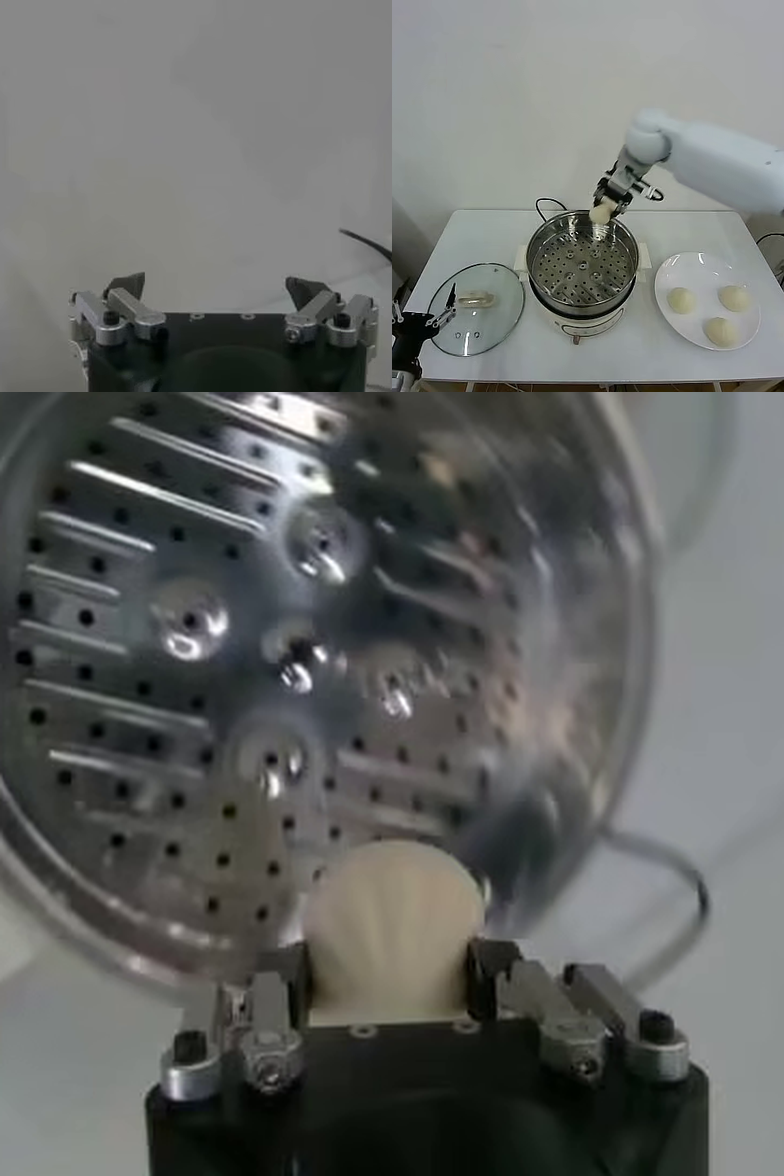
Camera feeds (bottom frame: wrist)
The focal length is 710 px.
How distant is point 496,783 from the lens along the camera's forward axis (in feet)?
1.187

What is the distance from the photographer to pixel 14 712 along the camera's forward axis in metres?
0.286

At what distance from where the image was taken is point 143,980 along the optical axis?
25.2 centimetres

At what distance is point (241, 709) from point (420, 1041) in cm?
20.2

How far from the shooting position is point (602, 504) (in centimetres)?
30.4

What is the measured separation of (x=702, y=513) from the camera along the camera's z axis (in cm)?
59.8

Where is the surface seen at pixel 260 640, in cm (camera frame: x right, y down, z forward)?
(-6.1, -6.5, 32.1)

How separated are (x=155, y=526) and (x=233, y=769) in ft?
0.362

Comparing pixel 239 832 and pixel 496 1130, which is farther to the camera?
pixel 239 832

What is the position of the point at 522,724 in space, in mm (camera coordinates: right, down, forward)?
(65, -29, 360)

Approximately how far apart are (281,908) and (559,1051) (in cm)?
21.3

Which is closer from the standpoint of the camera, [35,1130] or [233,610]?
[233,610]

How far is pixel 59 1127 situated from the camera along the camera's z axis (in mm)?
470

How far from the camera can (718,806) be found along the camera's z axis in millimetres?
641

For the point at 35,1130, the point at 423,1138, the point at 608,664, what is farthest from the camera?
the point at 35,1130

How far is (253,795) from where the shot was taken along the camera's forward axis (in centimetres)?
33.0

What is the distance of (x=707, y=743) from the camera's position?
0.627m

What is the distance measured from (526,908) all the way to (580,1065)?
0.161m

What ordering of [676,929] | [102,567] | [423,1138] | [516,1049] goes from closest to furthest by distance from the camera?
1. [423,1138]
2. [516,1049]
3. [102,567]
4. [676,929]

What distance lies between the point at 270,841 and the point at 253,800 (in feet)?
0.071

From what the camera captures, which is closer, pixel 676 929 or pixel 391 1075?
pixel 391 1075

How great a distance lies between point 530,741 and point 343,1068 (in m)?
0.238

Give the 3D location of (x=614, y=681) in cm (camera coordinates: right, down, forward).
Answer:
(10.0, -4.6, 32.7)
